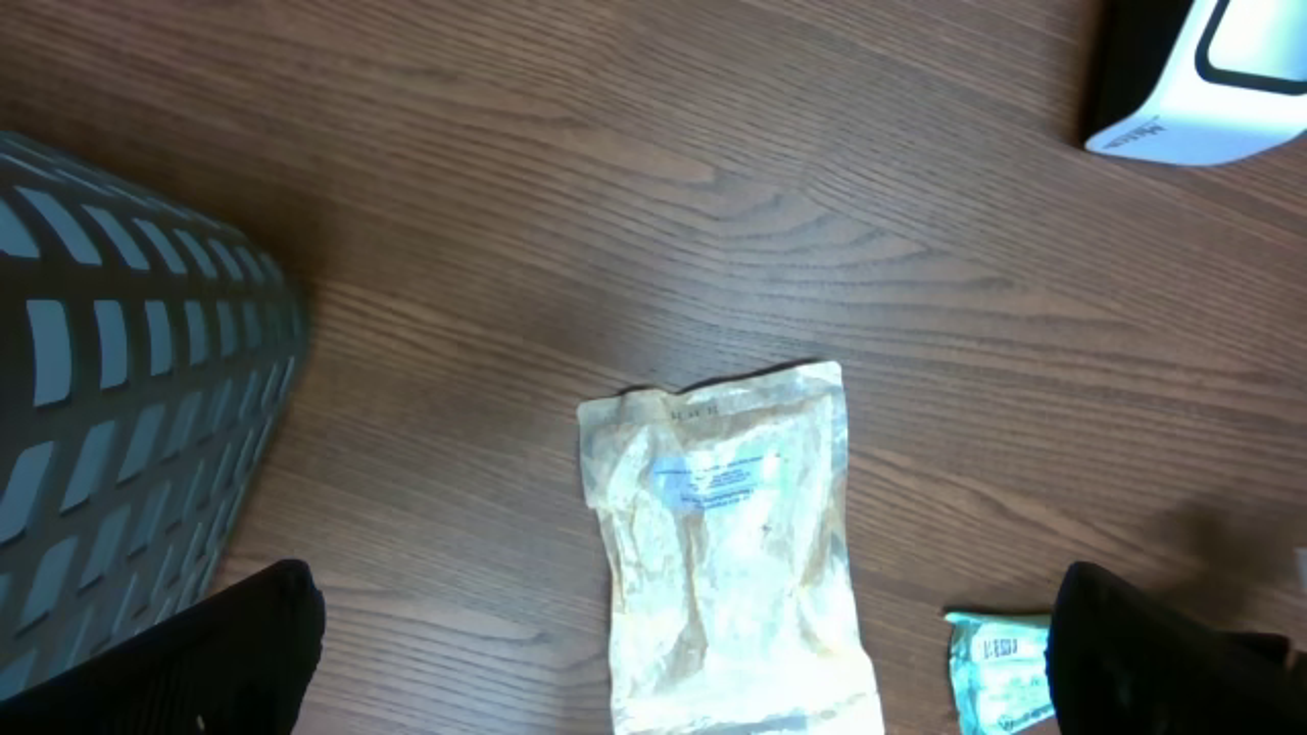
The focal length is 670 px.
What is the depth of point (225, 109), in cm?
34.2
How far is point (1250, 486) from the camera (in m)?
0.417
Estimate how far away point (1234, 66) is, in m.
0.312
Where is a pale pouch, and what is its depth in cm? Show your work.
Location: (715, 462)
Edge pixels: (613, 576), (846, 548)
Span in the image = √((846 − 613)² + (576 − 548)²) = 235 px
True span ≈ 13.6 cm
Distance = focal length × true span ÷ span in the image = 670 × 13.6 ÷ 235 = 38.8 cm
